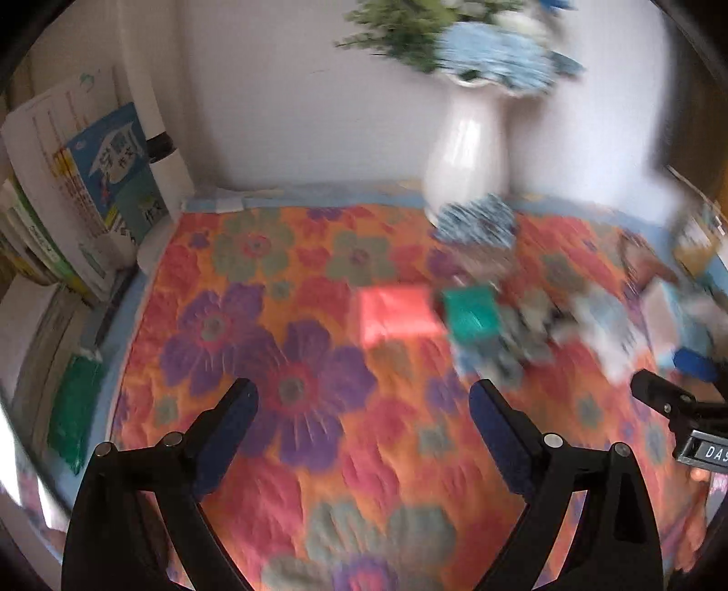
Input: Which has the larger depth value, the point at (259, 323) or the point at (445, 507)?
Output: point at (259, 323)
Input: Checking: how far is the point at (428, 345) from my camera right now in cm? Just the number.
Output: 21.3
Input: Work out whether the point at (195, 401) or the point at (342, 237) is the more distant one.
Output: point at (342, 237)
Input: camera to the point at (598, 238) distance pls
Answer in cm. Just the number.
Output: 28.9
Input: Is the point at (575, 436) less than 29 centimetres away from where the picture was taken?
Output: Yep
